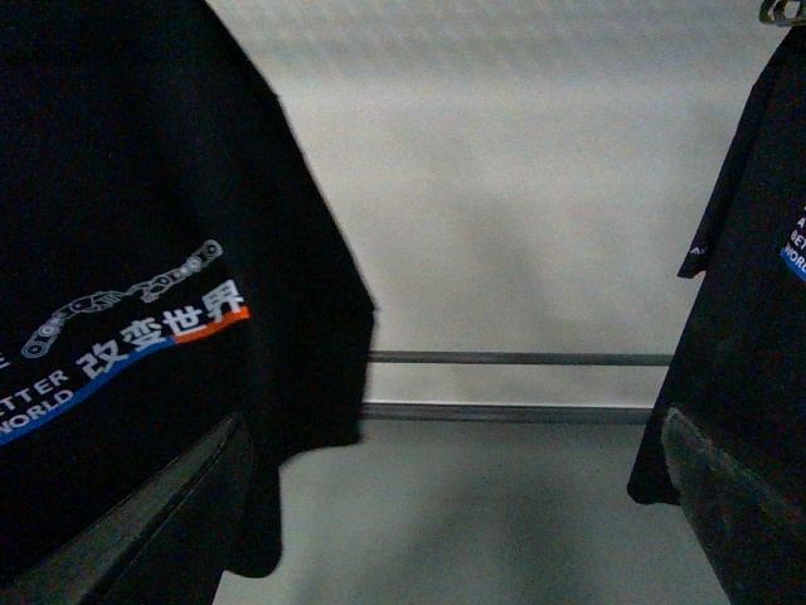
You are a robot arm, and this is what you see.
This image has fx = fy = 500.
Input: Does the black T-shirt located at (183,289) lie on the left-hand or right-hand side of the gripper?
Output: left
Input: In gripper-forward terms, how far away is the black T-shirt located at (183,289) from the tips? Measure in centimeters. No need to be exact.
Output: 26
